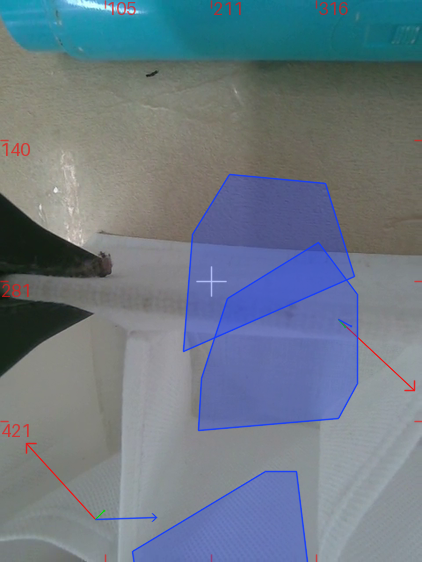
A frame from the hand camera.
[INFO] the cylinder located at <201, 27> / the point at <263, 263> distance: 8.4 centimetres
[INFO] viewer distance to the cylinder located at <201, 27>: 10.4 centimetres
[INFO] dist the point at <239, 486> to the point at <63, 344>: 11.2 centimetres
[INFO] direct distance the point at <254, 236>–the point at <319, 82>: 6.2 centimetres
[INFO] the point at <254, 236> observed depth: 14.3 centimetres
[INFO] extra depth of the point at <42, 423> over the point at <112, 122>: 4.7 centimetres
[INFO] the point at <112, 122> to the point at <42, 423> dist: 16.3 centimetres
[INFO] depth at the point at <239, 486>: 16.5 centimetres
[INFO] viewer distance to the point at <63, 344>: 17.4 centimetres
